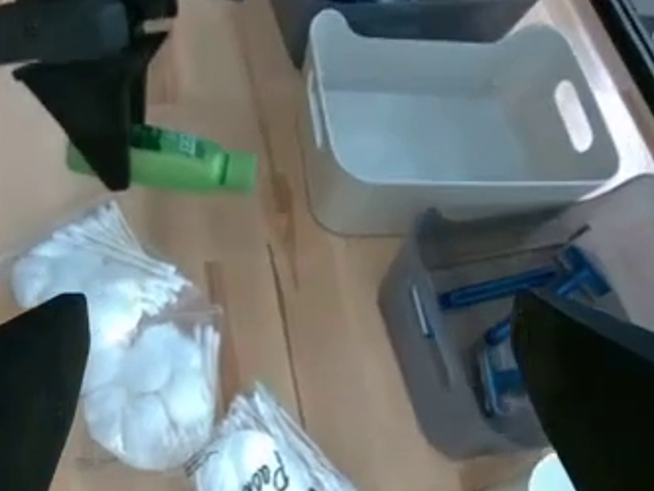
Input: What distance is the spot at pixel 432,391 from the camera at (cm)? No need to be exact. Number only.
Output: 37
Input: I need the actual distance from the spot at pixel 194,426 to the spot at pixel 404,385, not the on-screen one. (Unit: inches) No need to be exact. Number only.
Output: 5
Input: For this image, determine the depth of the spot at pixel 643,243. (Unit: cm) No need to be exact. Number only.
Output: 46
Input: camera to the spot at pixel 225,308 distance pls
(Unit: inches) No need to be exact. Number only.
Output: 16
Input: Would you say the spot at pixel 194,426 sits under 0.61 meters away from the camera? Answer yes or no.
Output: yes
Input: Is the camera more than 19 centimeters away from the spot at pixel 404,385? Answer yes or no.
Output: yes
